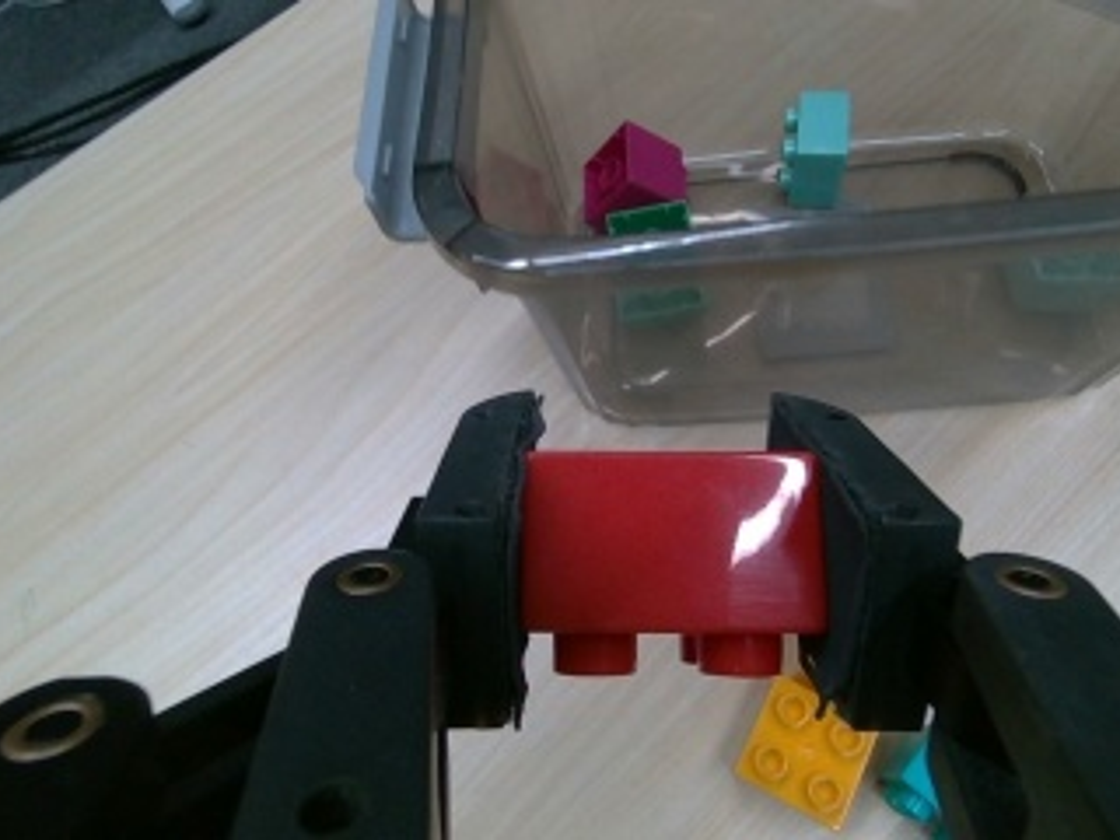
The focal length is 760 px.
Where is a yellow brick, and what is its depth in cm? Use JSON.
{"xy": [806, 754], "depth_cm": 21.6}
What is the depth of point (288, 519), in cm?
29.3
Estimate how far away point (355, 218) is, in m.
0.353
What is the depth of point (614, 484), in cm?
8.9
